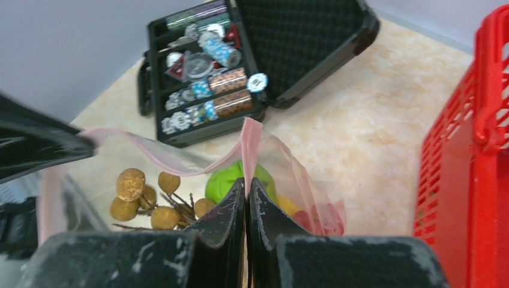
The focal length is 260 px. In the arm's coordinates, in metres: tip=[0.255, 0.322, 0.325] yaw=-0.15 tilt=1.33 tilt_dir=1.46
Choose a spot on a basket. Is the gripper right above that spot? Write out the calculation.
Basket: at (451, 187)
Going straight down, the gripper lands at: (282, 240)
Error right in the image ~ 0.190 m
Error up in the image ~ 0.032 m
Image right, in the arm's axes = (cos(yaw), sin(yaw)) = (cos(-0.15), sin(-0.15)) = (0.989, -0.149)
Image up, in the arm's axes = (-sin(yaw), cos(yaw)) = (0.149, 0.989)
Move = error right * image right + error up * image up = 0.190 * (0.989, -0.149) + 0.032 * (0.149, 0.989) = (0.193, 0.003) m
New position = tip + move = (0.255, 0.322) + (0.193, 0.003) = (0.448, 0.325) m
Distance to move = sqrt(0.193**2 + 0.003**2) = 0.193 m
Lined up (within 0.02 m)? 0.193 >= 0.02, so no
